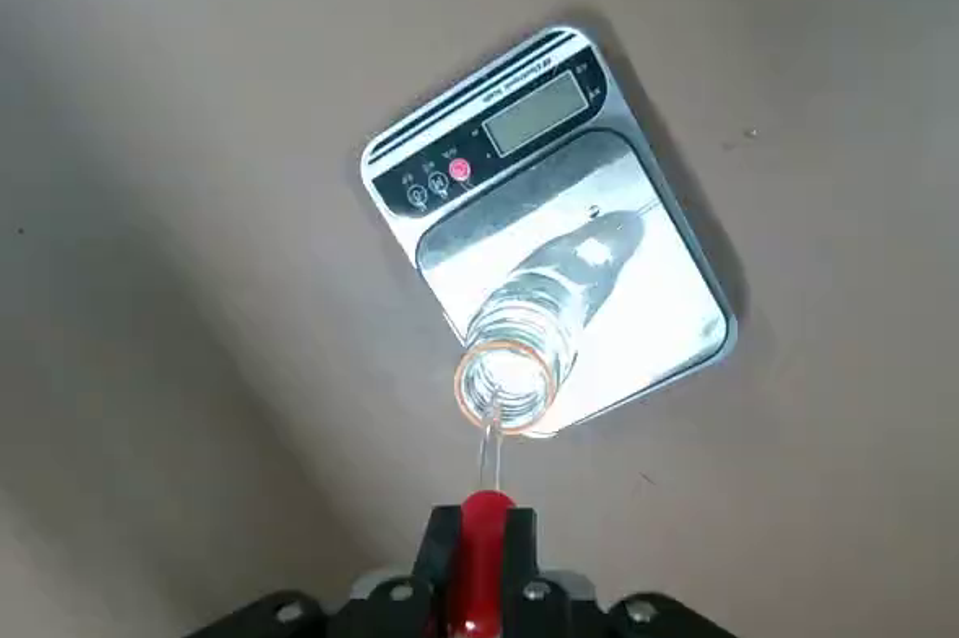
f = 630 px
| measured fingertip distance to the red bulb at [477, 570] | 2.6 centimeters. |
